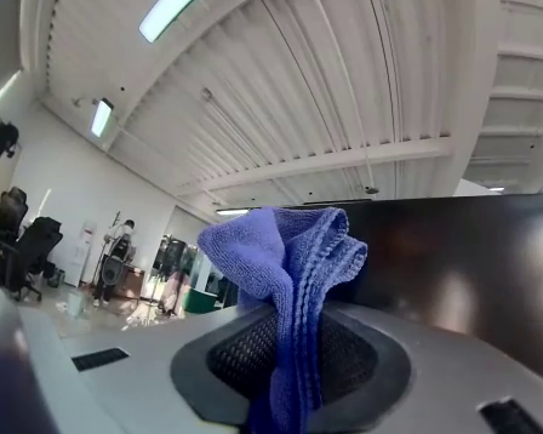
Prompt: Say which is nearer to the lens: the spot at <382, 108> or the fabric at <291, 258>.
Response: The fabric at <291, 258>.

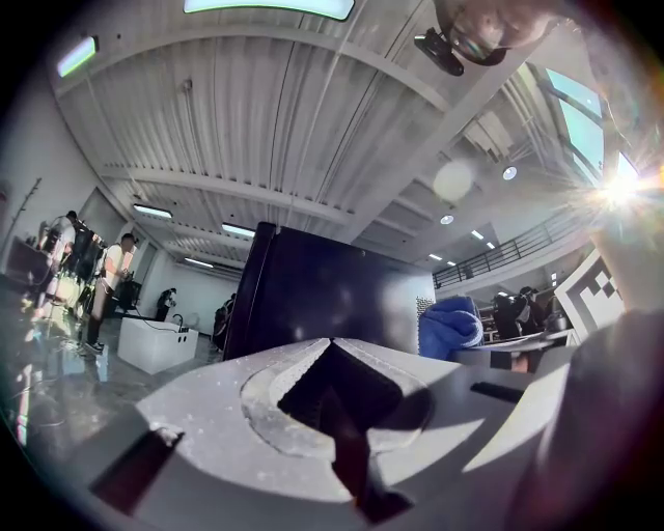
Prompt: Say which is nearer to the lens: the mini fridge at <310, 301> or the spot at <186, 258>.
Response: The mini fridge at <310, 301>.

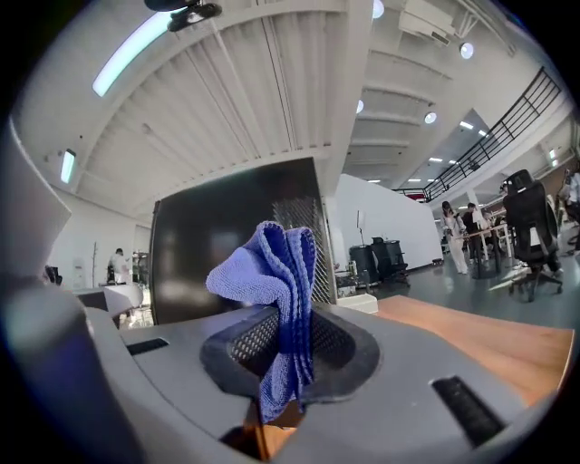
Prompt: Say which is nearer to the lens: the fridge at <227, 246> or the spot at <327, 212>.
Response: The fridge at <227, 246>.

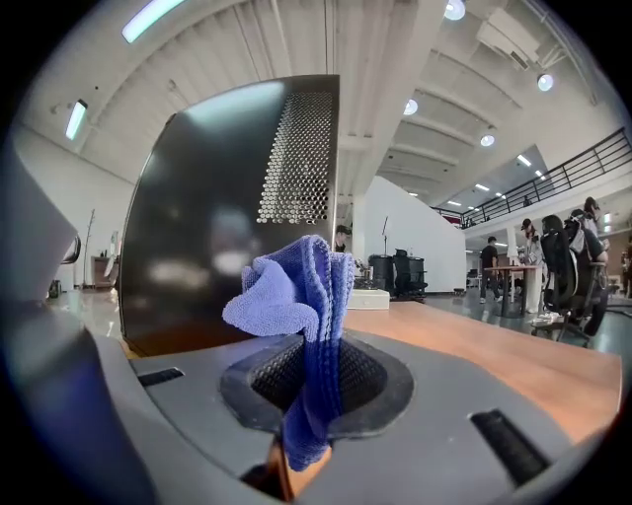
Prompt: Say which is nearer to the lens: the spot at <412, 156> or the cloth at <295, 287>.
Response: The cloth at <295, 287>.

